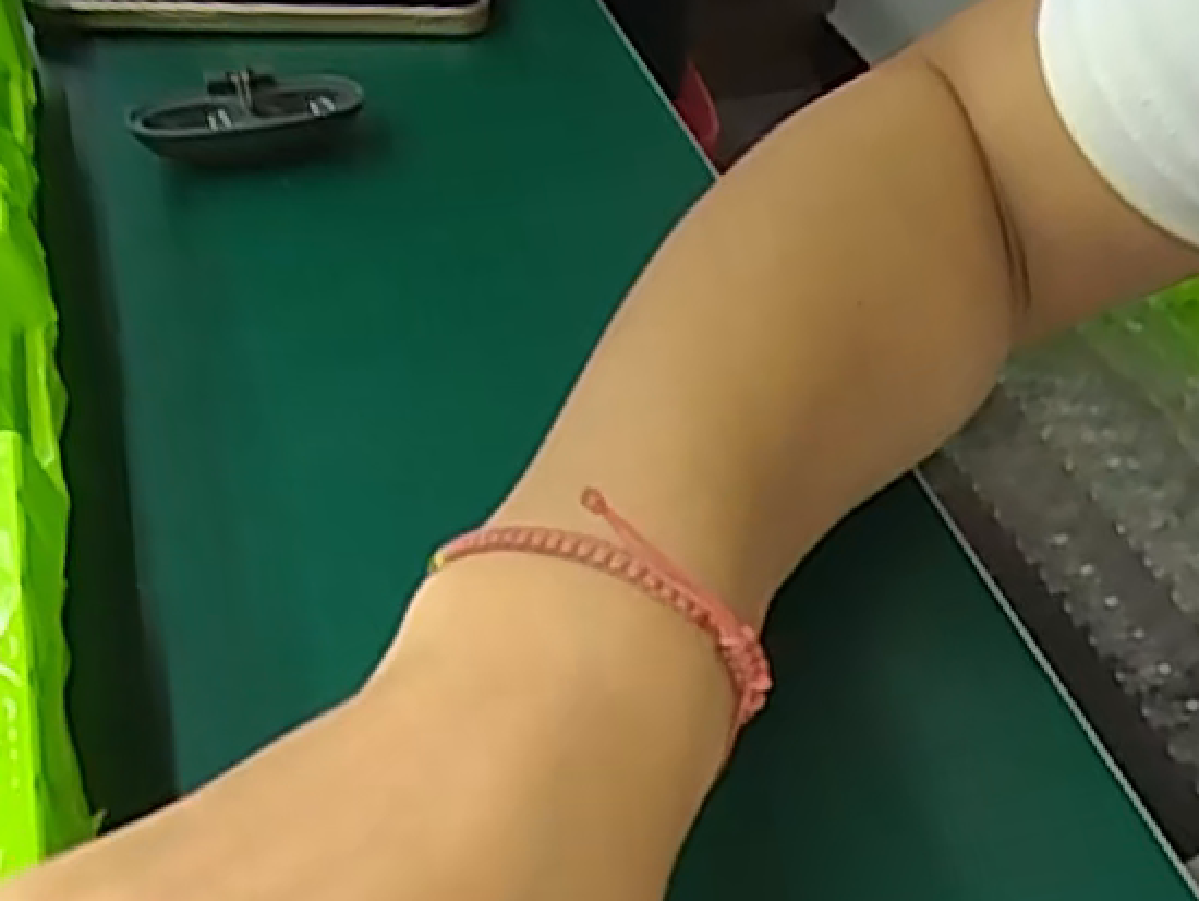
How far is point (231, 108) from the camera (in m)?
0.401
